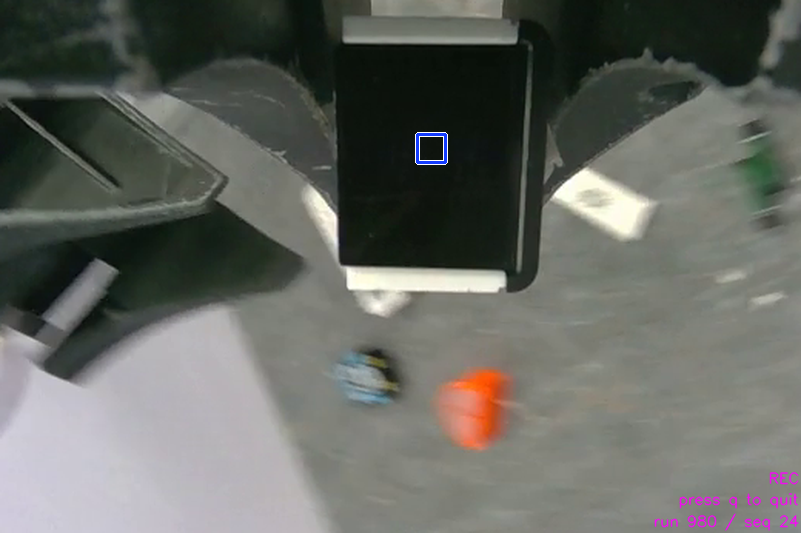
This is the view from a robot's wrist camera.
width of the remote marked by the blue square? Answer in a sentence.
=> The width of the remote marked by the blue square is 2.3 cm.
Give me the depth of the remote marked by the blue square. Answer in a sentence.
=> From the viewpoint of this photo, the remote marked by the blue square is 7.3 cm away.
